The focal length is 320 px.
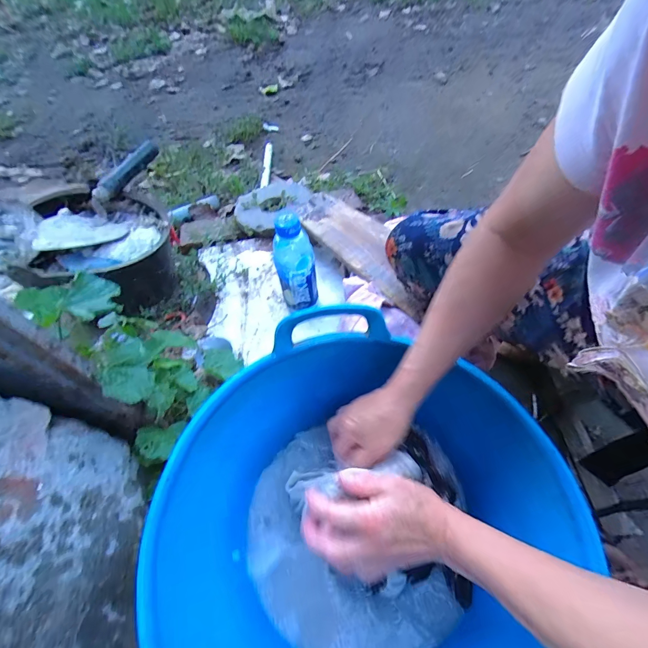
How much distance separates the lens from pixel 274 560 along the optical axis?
403mm

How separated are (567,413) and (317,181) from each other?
876mm

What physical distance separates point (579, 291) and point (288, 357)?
347 millimetres

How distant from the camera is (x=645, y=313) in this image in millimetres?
180

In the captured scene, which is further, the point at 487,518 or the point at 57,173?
the point at 57,173

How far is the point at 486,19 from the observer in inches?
73.68

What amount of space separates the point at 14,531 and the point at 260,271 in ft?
1.905

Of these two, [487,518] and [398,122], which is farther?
[398,122]

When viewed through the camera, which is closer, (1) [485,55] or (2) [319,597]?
(2) [319,597]

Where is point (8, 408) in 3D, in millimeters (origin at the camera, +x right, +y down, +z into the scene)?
(-271, 72, 279)

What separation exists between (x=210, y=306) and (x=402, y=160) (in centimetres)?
82.6

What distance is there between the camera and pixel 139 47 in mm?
1829

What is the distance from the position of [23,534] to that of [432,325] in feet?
1.305

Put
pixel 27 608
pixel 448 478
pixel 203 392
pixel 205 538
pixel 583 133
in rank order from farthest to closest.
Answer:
pixel 203 392 > pixel 448 478 > pixel 205 538 > pixel 27 608 > pixel 583 133

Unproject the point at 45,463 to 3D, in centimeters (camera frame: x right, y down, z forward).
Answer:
(-25.5, 12.8, 29.8)

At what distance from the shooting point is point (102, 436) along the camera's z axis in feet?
1.246

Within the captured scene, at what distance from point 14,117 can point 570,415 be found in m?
2.341

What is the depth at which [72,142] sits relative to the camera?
136.1 centimetres

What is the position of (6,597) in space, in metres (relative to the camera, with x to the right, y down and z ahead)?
(-0.237, 0.204, 0.242)

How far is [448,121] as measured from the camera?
1.227 meters

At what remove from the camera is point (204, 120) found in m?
1.344

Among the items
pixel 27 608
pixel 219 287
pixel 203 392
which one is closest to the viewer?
pixel 27 608

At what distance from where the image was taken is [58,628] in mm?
275
